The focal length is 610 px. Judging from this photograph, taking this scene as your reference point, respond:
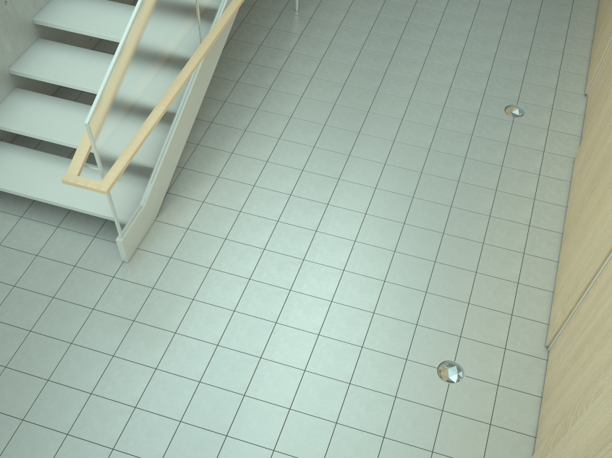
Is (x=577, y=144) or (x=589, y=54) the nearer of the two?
(x=577, y=144)

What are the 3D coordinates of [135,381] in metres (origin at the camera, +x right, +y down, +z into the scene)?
(-1.15, 1.00, 4.03)

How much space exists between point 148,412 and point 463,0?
587 centimetres

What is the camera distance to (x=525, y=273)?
485 centimetres

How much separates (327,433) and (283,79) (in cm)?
383

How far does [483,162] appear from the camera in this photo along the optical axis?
227 inches

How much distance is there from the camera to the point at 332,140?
5902 millimetres

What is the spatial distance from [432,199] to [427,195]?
0.19 ft

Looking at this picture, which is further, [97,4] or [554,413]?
[97,4]

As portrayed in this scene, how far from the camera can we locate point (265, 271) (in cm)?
477

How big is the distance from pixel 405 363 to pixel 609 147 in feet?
6.74

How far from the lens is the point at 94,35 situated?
226 inches

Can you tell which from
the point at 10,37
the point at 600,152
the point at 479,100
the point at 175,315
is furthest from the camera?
the point at 479,100

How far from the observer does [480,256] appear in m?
4.97

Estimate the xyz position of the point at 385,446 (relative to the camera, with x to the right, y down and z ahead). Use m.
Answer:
(0.52, 1.36, 3.74)

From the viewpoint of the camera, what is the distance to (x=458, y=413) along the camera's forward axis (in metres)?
3.94

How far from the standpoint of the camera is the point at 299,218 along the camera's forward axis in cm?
519

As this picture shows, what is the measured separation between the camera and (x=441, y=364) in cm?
422

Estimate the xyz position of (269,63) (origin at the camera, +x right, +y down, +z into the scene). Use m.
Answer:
(-0.36, -1.54, 6.69)

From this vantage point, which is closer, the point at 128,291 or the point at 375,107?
the point at 128,291

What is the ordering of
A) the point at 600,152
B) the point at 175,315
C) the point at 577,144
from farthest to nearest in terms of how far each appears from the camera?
the point at 577,144 > the point at 600,152 > the point at 175,315

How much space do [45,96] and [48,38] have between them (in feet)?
2.32

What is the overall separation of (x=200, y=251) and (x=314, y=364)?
135 centimetres
